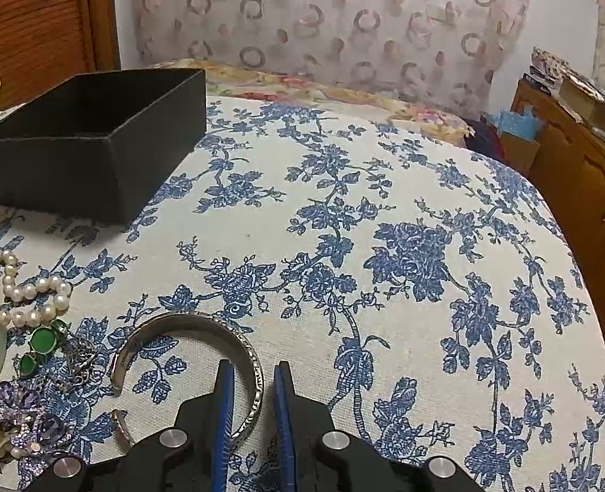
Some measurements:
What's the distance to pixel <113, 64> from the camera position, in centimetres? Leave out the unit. 163.8
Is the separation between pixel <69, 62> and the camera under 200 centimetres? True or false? True
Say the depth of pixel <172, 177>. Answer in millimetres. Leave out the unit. 216
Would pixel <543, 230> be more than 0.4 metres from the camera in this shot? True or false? False
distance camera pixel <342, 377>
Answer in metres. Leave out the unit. 0.130
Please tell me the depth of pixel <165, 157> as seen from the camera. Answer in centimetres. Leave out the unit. 20.5
